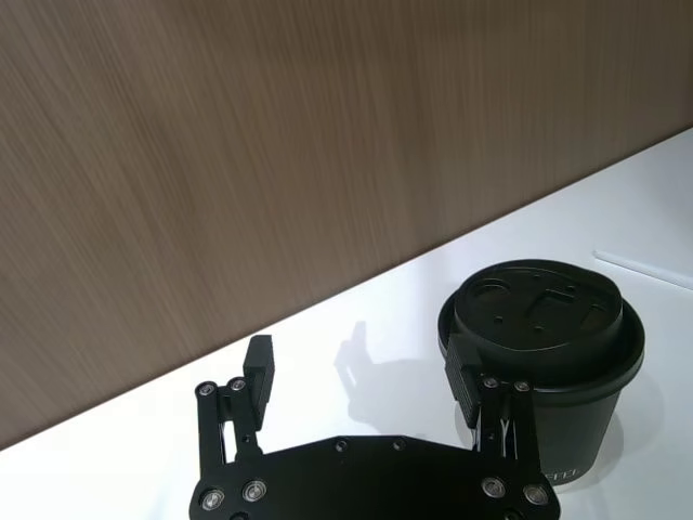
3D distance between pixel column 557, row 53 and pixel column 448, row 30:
13.2 centimeters
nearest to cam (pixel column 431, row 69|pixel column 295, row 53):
pixel column 295, row 53
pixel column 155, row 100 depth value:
28.1 centimeters
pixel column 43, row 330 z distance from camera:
31.8 centimeters
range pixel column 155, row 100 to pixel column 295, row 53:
10.2 centimeters
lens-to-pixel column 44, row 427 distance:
35.6 centimeters
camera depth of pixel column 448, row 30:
34.7 centimeters
